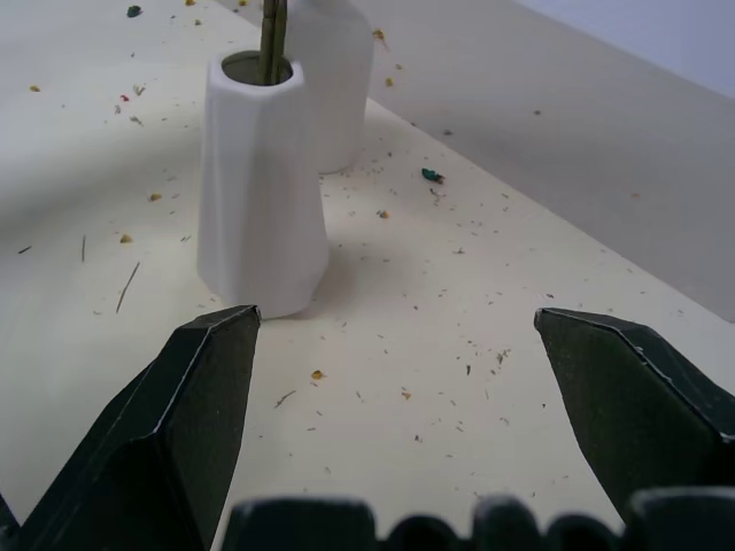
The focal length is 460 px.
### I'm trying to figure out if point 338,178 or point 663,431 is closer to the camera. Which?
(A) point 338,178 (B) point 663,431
(B)

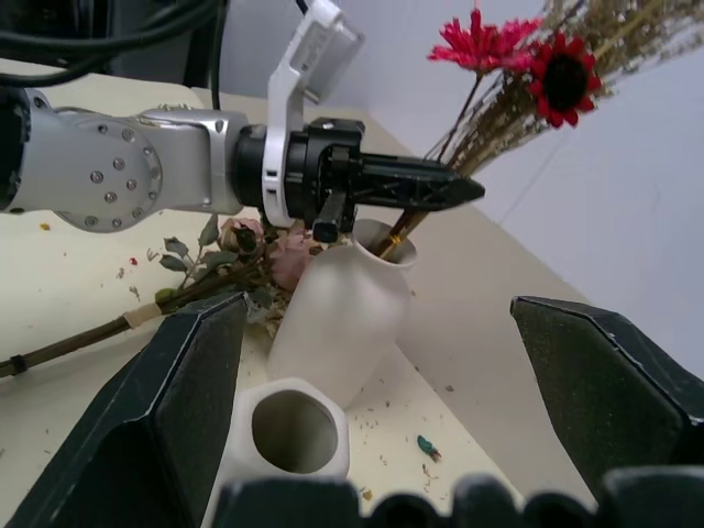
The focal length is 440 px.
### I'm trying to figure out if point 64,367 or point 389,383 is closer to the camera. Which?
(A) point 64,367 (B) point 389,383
(A)

